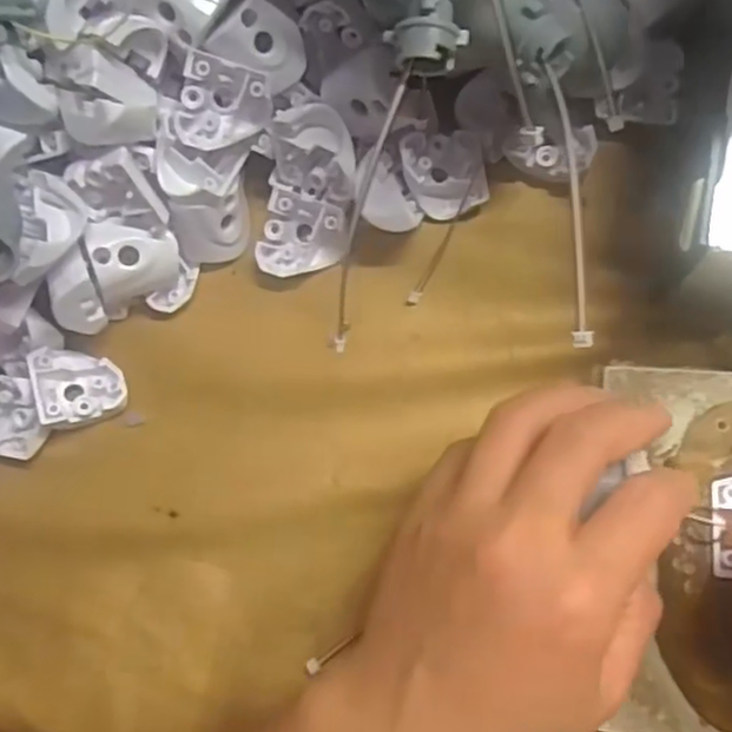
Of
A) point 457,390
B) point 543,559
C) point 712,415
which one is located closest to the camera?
point 543,559

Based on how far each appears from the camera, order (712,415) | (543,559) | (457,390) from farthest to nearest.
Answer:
(457,390) > (712,415) > (543,559)

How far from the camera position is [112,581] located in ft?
1.000

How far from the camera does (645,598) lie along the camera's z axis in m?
0.222

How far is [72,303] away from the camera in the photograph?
0.935ft

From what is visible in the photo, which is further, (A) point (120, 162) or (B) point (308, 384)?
(B) point (308, 384)

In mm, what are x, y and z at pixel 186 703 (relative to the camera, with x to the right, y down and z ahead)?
(-66, 125, 296)

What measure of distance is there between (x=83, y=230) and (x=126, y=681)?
0.169 m

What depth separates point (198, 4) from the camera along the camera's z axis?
10.43 inches

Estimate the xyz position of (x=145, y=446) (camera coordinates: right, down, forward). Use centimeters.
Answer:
(-8.6, 3.1, 30.7)

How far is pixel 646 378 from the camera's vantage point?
0.256m

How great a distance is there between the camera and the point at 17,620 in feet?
1.004

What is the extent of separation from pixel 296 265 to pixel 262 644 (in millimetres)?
141

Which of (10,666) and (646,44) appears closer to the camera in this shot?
(646,44)

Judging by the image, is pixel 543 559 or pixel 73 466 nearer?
pixel 543 559

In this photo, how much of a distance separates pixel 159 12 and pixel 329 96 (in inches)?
2.58

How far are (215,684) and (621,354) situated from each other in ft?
0.634

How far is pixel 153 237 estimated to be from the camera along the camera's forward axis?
0.290 m

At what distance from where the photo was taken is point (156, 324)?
1.026ft

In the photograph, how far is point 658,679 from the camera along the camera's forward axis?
0.795ft

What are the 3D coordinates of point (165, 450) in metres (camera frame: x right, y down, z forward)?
(-0.078, 0.033, 0.305)

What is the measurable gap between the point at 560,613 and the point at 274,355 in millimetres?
153
